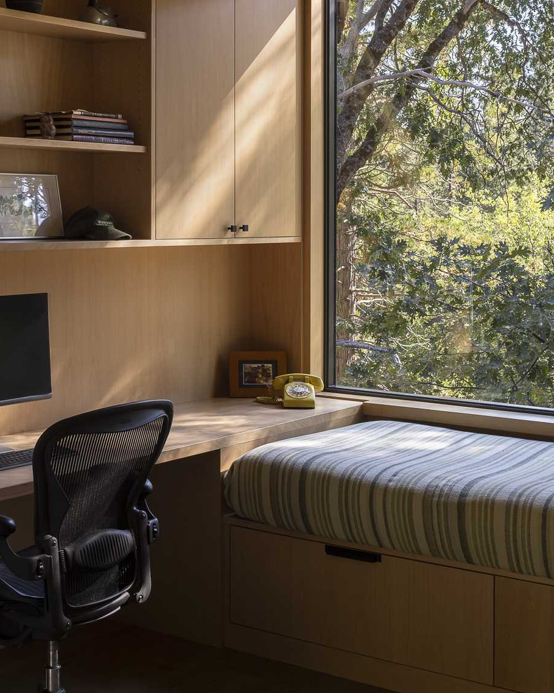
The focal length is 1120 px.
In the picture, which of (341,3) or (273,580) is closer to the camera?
(273,580)

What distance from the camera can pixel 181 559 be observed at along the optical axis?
13.4ft

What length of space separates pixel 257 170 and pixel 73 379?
3.57 ft

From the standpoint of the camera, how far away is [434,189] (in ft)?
14.6

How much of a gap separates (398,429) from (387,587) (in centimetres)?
82

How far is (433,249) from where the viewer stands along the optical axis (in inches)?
176

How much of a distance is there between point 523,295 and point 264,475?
49.3 inches

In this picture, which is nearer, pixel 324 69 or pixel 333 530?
pixel 333 530

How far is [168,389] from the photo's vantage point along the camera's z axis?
4416mm

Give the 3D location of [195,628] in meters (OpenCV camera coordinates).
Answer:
(-0.29, 1.00, 4.07)

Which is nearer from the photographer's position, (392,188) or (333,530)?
(333,530)

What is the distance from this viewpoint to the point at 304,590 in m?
3.81

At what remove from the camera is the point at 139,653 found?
12.9ft

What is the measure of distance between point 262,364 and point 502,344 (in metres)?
0.99

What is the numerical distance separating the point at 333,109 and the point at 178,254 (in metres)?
0.94

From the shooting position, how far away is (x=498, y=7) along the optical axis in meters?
4.25

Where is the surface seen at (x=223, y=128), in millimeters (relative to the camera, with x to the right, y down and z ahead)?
(-200, -815, 4148)

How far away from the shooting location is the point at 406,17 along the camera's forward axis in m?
4.50

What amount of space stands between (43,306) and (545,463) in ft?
5.67

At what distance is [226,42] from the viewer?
4.15 metres

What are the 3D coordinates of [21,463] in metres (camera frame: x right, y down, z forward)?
(-0.76, 0.35, 3.35)
